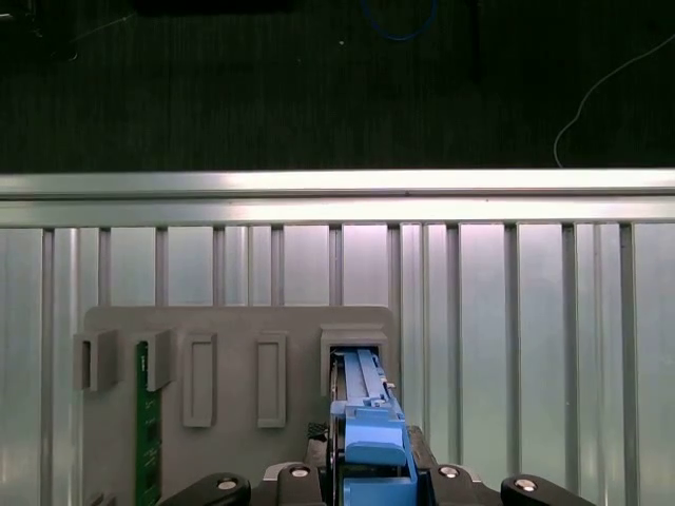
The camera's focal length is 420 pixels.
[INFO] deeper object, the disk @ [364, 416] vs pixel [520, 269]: Pixel [520, 269]
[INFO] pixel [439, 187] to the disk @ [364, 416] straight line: 19 cm
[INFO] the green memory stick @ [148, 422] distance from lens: 26 cm
